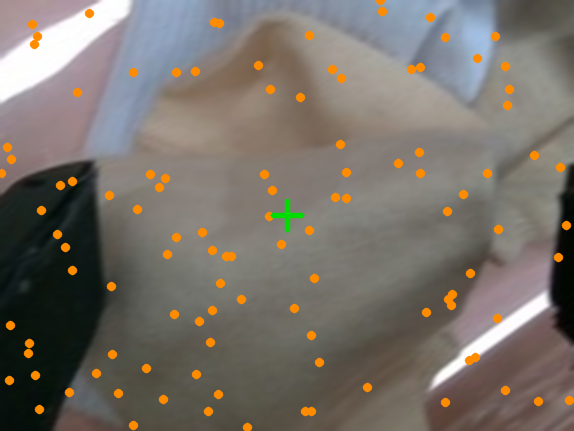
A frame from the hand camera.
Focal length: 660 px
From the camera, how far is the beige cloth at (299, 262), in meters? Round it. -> 0.09 m
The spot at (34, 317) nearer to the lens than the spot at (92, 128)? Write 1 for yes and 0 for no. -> 1
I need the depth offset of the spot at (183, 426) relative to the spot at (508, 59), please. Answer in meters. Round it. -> -0.04 m
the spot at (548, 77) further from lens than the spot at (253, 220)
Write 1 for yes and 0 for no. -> 1
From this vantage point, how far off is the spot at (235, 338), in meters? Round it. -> 0.10 m
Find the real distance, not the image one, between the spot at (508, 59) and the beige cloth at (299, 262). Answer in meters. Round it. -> 0.08 m
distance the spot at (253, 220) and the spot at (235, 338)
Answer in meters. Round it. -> 0.02 m
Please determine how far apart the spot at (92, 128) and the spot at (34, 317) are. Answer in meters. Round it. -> 0.09 m
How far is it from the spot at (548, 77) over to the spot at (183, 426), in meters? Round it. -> 0.10 m
